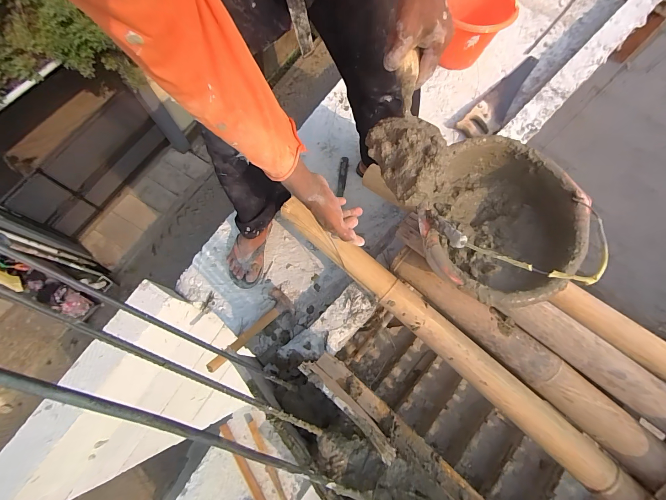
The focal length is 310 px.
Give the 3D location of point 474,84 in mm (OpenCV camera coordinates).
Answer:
(531, -620, 1149)

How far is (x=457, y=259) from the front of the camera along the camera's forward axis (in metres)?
0.552

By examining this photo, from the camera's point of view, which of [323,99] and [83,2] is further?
[323,99]

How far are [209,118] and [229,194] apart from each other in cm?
41.6

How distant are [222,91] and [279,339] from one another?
66.5 centimetres

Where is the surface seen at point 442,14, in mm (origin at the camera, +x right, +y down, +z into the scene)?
(129, -278, 363)

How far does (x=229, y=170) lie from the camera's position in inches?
25.09

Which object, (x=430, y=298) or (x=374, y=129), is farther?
(x=430, y=298)

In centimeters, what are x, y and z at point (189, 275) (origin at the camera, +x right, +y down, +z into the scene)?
(-42.7, 7.6, 91.2)

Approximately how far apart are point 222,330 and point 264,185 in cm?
63.1

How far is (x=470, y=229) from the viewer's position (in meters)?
0.596

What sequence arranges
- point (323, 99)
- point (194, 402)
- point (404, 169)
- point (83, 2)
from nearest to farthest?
point (83, 2) → point (404, 169) → point (323, 99) → point (194, 402)

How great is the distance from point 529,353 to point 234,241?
2.648 feet

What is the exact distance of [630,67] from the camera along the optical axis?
1796 millimetres

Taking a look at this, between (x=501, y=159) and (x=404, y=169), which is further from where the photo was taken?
(x=501, y=159)

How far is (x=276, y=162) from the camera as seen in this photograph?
396 millimetres

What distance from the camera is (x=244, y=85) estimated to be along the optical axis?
0.328m

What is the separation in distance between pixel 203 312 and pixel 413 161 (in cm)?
81.3

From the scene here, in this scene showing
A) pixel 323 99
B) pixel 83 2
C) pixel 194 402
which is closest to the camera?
pixel 83 2

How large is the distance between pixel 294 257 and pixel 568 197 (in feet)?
2.190

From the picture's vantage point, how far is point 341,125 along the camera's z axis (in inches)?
43.09

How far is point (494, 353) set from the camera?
2.225 ft

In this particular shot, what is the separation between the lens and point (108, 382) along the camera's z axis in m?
0.728
